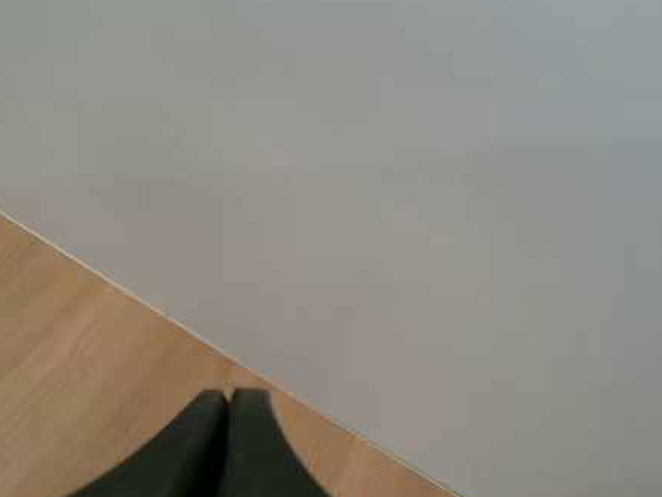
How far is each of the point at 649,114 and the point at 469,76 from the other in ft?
0.280

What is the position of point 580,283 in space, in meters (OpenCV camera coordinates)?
(0.146, 0.020, 0.352)

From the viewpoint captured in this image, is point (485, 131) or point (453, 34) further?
point (485, 131)

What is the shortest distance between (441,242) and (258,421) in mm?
284

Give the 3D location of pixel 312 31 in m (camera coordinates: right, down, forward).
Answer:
(-0.011, -0.118, 0.320)

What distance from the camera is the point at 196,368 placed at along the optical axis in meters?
0.512

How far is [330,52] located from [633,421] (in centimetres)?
31.0

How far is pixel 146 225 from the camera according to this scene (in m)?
0.470

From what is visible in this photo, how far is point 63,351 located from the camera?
0.476 metres

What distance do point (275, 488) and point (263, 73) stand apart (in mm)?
304

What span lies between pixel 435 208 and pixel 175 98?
0.599 ft

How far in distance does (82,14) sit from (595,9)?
11.78 inches

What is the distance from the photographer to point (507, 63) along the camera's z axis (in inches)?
11.54

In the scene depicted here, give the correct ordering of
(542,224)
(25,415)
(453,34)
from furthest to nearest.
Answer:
(25,415)
(542,224)
(453,34)

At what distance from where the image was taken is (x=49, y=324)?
487 millimetres

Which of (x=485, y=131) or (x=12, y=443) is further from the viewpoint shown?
(x=12, y=443)

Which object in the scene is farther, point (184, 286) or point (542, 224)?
point (184, 286)

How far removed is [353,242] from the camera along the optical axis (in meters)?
0.398

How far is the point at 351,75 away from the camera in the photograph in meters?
0.327

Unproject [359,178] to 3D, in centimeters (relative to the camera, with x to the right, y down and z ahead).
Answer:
(1.7, -4.3, 36.6)

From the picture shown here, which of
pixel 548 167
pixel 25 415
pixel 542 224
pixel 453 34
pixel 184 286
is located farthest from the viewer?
pixel 184 286

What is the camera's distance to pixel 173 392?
0.489 meters

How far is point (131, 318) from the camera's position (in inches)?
20.51
